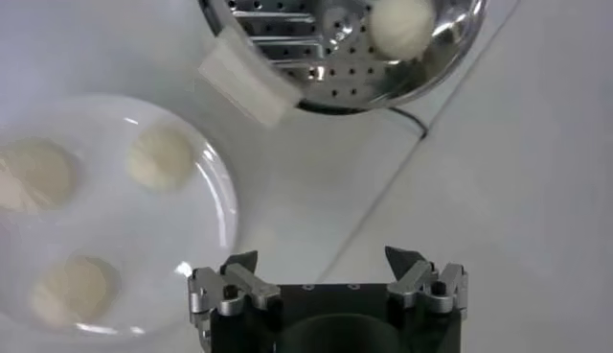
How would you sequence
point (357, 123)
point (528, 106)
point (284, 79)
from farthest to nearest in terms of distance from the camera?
point (528, 106), point (357, 123), point (284, 79)

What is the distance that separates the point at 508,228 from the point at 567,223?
0.637ft

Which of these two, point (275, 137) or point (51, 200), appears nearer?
point (51, 200)

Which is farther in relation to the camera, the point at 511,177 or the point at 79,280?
the point at 511,177

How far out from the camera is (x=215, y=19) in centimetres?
28.9

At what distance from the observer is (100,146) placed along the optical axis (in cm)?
40.0

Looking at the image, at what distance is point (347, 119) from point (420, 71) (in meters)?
0.180

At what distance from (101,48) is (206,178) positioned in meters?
0.209

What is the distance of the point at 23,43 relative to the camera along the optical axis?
370mm

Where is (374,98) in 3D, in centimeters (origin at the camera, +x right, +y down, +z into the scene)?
(7.6, -9.9, 37.3)

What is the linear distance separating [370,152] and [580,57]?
0.558m

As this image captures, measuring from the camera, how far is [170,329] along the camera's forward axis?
0.450m

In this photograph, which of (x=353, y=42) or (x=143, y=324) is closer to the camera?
(x=353, y=42)

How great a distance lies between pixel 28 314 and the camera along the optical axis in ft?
1.274

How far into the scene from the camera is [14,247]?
384mm

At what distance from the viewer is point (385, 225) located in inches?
22.43

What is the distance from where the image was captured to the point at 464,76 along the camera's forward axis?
0.588m

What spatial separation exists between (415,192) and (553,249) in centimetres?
43.0

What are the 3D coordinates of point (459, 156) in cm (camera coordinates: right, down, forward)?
(29.1, -4.9, 61.0)

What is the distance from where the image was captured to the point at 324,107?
0.334 metres

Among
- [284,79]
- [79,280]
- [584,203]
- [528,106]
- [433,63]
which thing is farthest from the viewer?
[584,203]

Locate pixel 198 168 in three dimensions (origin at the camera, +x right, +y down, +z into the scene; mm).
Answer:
(-153, -19, 438)

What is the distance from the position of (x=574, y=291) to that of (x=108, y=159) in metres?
1.038
